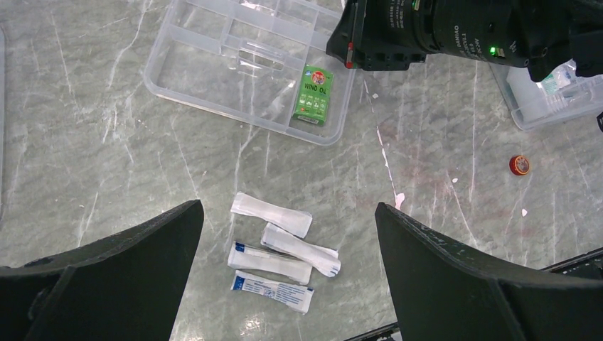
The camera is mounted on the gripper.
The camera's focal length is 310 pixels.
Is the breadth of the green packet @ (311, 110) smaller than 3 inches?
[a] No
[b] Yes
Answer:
b
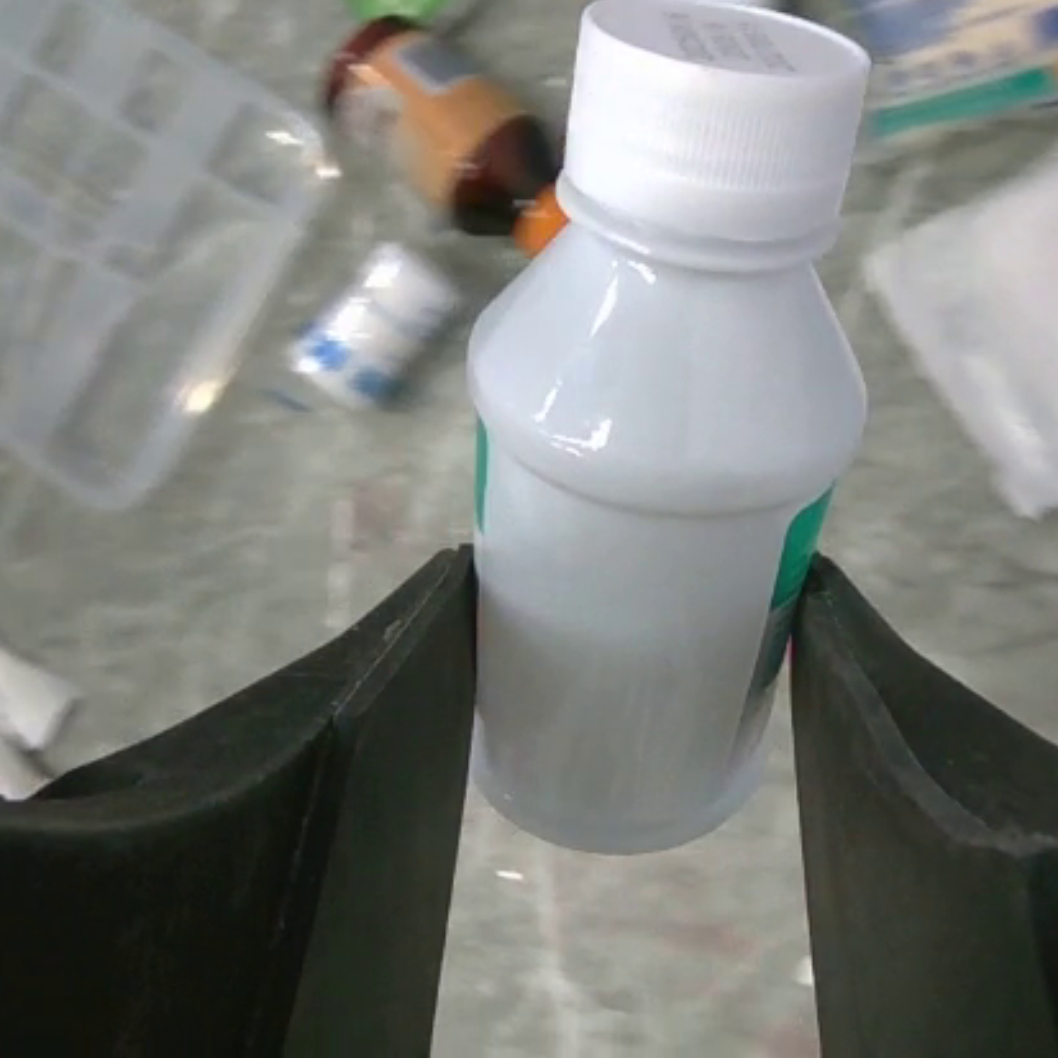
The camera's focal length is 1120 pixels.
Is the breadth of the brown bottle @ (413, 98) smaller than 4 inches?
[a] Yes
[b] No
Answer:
a
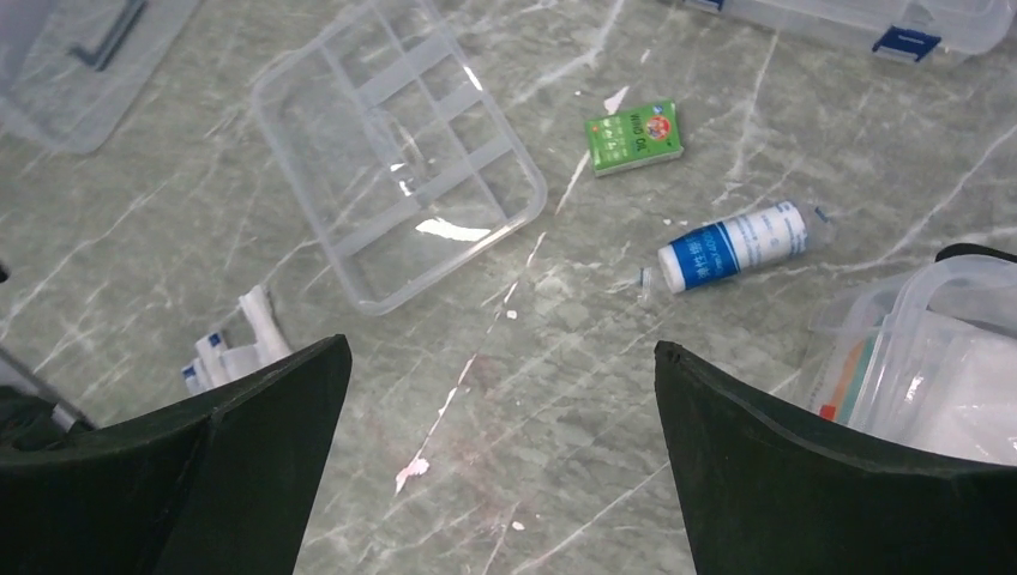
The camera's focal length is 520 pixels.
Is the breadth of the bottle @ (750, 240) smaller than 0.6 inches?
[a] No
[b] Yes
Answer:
a
